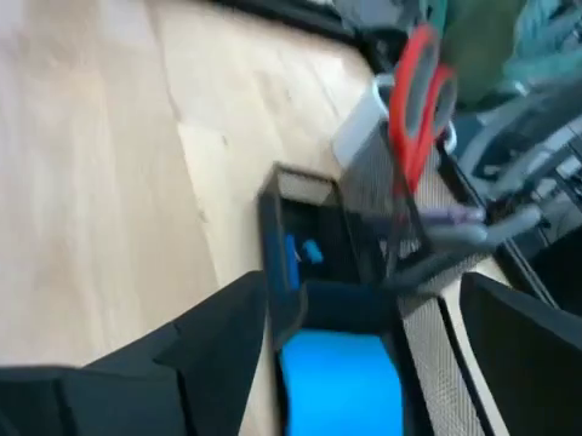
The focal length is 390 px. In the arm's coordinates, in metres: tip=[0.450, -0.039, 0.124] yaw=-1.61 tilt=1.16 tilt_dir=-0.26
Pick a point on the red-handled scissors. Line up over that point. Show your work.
Red-handled scissors: pixel (422, 102)
Going straight down, the gripper lands at: (224, 416)
Offset right in the picture ≈ 0.061 m
Offset up in the picture ≈ 0.159 m
Picture right, in the arm's axes = (cos(yaw), sin(yaw)) = (cos(-1.61), sin(-1.61)) = (-0.039, -0.999)
Picture up, in the arm's axes = (-sin(yaw), cos(yaw)) = (0.999, -0.039)
Move = offset right · picture right + offset up · picture up = 0.061 · (-0.039, -0.999) + 0.159 · (0.999, -0.039) = (0.156, -0.067) m
Target = tip + move = (0.450, -0.039) + (0.156, -0.067) = (0.606, -0.106) m
Length of the move = √(0.156² + (-0.067)²) = 0.170 m
Lined up before moving (within 0.02 m)? 0.170 ≥ 0.02, so no
